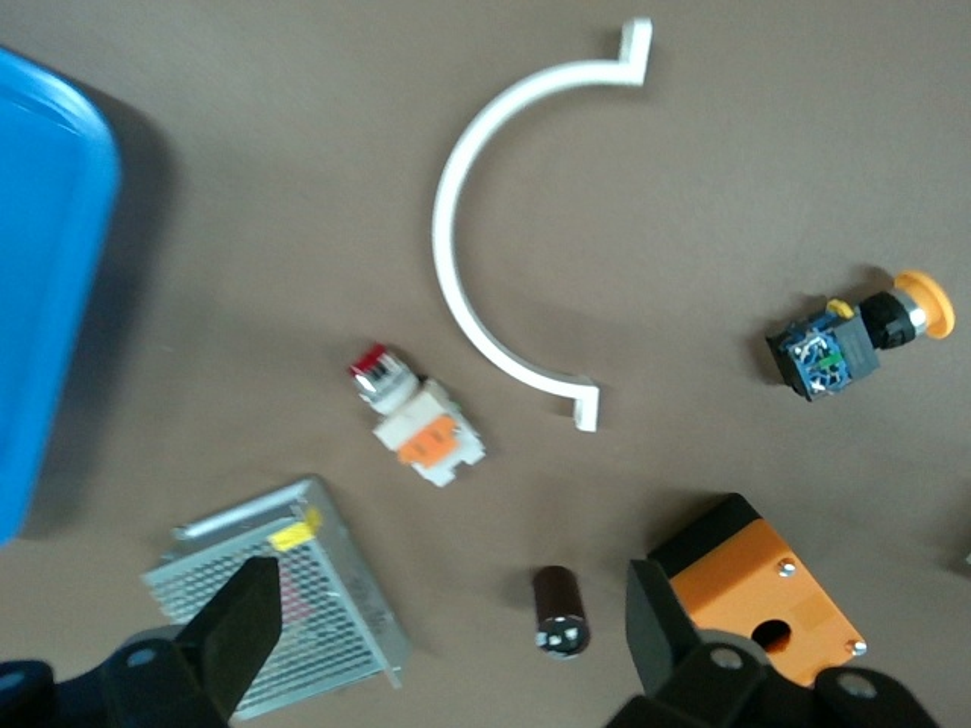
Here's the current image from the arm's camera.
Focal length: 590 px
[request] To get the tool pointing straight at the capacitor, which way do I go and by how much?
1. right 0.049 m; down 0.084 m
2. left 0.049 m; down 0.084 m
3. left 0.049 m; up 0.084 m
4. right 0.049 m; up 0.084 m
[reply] 1
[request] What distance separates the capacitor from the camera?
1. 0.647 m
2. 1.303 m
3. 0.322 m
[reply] 3
